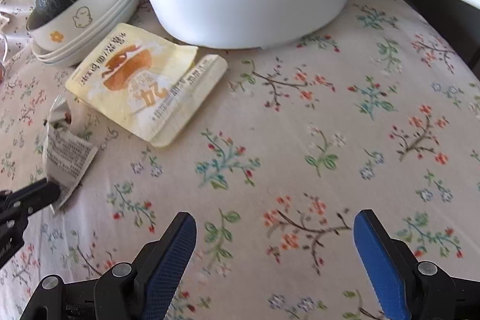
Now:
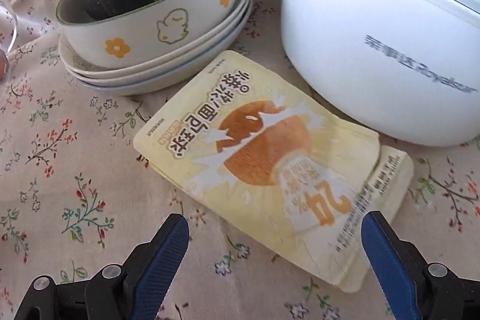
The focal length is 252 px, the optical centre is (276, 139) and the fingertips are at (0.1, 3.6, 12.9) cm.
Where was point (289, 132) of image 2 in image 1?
[140, 59]
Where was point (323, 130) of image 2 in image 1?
[162, 54]
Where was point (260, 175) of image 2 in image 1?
[119, 84]
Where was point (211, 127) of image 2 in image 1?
[101, 67]
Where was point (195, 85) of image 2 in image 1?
[97, 47]
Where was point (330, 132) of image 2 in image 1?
[168, 54]
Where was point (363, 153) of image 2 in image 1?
[184, 61]
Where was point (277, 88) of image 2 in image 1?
[139, 37]
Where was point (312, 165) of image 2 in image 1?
[149, 74]
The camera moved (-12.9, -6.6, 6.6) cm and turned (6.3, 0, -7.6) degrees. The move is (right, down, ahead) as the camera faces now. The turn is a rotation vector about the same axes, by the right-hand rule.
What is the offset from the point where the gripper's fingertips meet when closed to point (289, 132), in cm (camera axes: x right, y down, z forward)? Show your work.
In image 1: (140, 59)
Lens distortion: too large to triangulate
Depth ~ 14.8 cm
Right of the camera = (x - centre x) * depth / focal length = (289 - 276) * 14.8 / 252 = 0.8 cm
Down from the camera = (y - centre y) * depth / focal length = (132 - 139) * 14.8 / 252 = -0.4 cm
From the fingertips = (right, down, depth) - fingertips = (0.8, -0.4, 14.8) - (0.1, 3.6, 12.9) = (0.7, -4.0, 1.9) cm
If I closed now, would that point be between the fingertips? no
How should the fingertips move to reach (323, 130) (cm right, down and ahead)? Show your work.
In image 1: (162, 54)
Lens distortion: too large to triangulate
Depth ~ 15.3 cm
Right of the camera = (x - centre x) * depth / focal length = (323 - 276) * 15.3 / 252 = 2.9 cm
Down from the camera = (y - centre y) * depth / focal length = (130 - 139) * 15.3 / 252 = -0.5 cm
From the fingertips = (right, down, depth) - fingertips = (2.9, -0.5, 15.3) - (0.1, 3.6, 12.9) = (2.8, -4.1, 2.4) cm
If I closed now, would that point be between the fingertips? no
